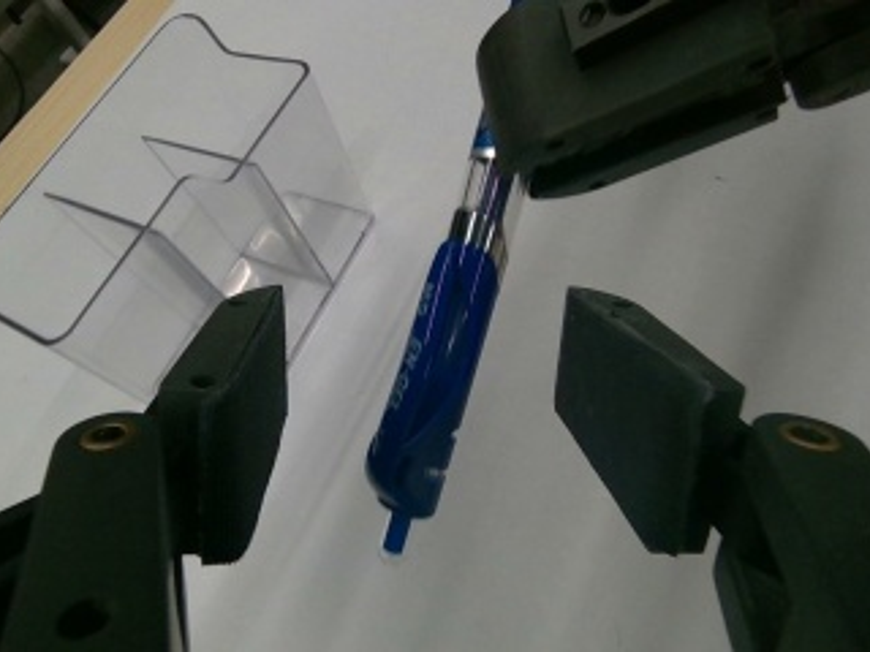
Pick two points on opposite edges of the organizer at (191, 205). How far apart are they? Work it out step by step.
Physical size ≈ 12.2 cm
Edges: (81, 366), (312, 84)
Size in the image = √((312 - 81)² + (366 - 84)²) = 365 px
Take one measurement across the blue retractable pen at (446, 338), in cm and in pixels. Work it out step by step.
Physical size ≈ 1.3 cm
Edges: (412, 329), (480, 348)
Size in the image = √((480 - 412)² + (348 - 329)²) = 71 px
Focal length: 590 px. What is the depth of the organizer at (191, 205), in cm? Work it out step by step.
Distance = focal length × physical size / size in the image = 590 × 12.2 / 365 = 19.7 cm
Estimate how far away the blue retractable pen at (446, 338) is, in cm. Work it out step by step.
Distance = focal length × physical size / size in the image = 590 × 1.3 / 71 = 10.8 cm
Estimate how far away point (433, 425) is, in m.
0.105
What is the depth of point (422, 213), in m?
0.275
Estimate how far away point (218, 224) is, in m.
0.193
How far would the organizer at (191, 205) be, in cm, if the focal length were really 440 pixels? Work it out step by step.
Distance = focal length × physical size / size in the image = 440 × 12.2 / 365 = 14.7 cm
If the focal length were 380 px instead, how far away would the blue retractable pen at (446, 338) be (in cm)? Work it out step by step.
Distance = focal length × physical size / size in the image = 380 × 1.3 / 71 = 7.0 cm
